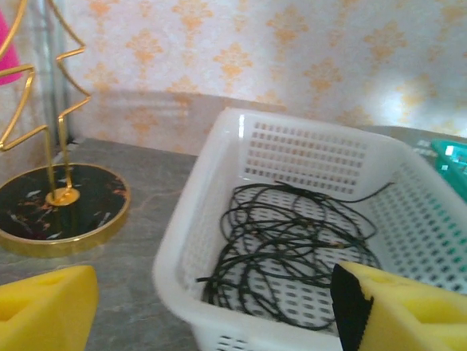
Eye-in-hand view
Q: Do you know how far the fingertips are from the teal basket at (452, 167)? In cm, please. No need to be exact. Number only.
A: 42
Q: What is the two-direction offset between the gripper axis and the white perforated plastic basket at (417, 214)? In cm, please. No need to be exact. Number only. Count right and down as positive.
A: (+23, +13)
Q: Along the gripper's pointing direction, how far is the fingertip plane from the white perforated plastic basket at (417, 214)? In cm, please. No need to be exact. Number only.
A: 22
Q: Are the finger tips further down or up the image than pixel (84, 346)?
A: up
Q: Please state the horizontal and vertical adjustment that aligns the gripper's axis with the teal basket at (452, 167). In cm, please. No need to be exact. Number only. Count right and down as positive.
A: (+30, +10)
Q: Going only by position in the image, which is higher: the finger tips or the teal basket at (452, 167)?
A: the teal basket at (452, 167)
